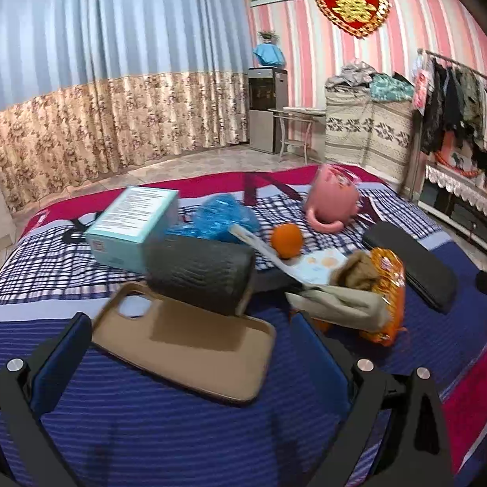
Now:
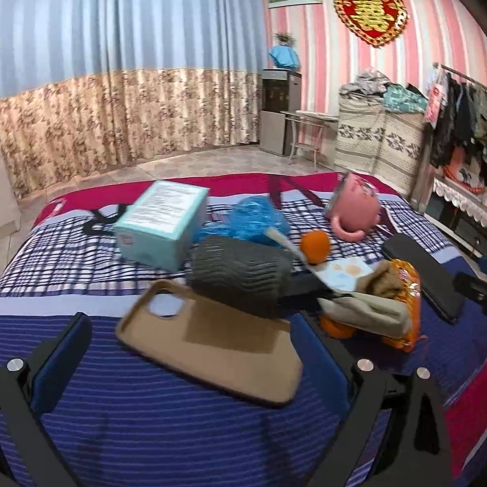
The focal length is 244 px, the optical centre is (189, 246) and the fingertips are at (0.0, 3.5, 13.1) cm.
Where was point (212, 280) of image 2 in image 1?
[169, 280]
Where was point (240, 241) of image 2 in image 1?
[203, 240]
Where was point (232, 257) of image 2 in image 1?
[186, 256]
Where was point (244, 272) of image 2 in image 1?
[197, 270]
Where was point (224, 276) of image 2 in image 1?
[179, 275]
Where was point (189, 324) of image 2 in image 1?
[155, 324]
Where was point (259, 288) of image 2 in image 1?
[212, 285]
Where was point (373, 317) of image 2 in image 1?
[341, 311]
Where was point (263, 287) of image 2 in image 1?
[216, 284]
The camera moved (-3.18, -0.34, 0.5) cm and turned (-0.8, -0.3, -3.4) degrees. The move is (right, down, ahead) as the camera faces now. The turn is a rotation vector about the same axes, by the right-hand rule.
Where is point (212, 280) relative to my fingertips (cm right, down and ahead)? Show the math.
Same point in image 1: (169, 280)
Lens distortion: small
Without the rotation = (169, 280) rotated by (0.8, 0.3, 3.4) degrees = (168, 275)
Disparity in x = 168 - 212 = -44 px
Pixels from centre = 168 - 189 = -21 px
Depth = (focal length · move right - pixels from centre · move ahead) / disparity = (244 · (-3.18) - (-21) · 0.5) / (-44) = (-775.92 - (-10.5)) / (-44) = -765.42 / (-44) = 17.4 cm
Right of the camera = (x - centre x) · depth / focal length = (212 - 189) · 17.4 / 244 = 1.6 cm
Down from the camera = (y - centre y) · depth / focal length = (280 - 246) · 17.4 / 244 = 2.4 cm
Offset = (right, down, depth) - fingertips = (1.6, 2.4, 17.4) - (0.0, 3.5, 13.1) = (1.6, -1.1, 4.3) cm
Between the fingers? no
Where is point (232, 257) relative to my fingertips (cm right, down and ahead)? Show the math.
Same point in image 1: (186, 256)
Lens distortion: small
Without the rotation = (186, 256) rotated by (0.8, 0.3, 3.4) degrees = (187, 252)
Disparity in x = 187 - 232 = -45 px
Pixels from centre = 187 - 189 = -2 px
Depth = (focal length · move right - pixels from centre · move ahead) / disparity = (244 · (-3.18) - (-2) · 0.5) / (-45) = (-775.92 - (-1)) / (-45) = -774.92 / (-45) = 17.2 cm
Right of the camera = (x - centre x) · depth / focal length = (232 - 189) · 17.2 / 244 = 3.0 cm
Down from the camera = (y - centre y) · depth / focal length = (257 - 246) · 17.2 / 244 = 0.8 cm
Offset = (right, down, depth) - fingertips = (3.0, 0.8, 17.2) - (0.0, 3.5, 13.1) = (3.0, -2.7, 4.1) cm
Between the fingers? no
